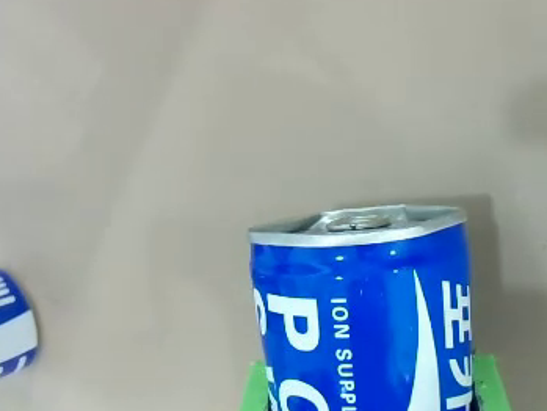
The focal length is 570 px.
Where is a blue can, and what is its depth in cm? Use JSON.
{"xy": [364, 287], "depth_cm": 10.6}
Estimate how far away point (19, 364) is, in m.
0.23
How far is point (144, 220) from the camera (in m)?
0.21
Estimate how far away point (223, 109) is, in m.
0.19
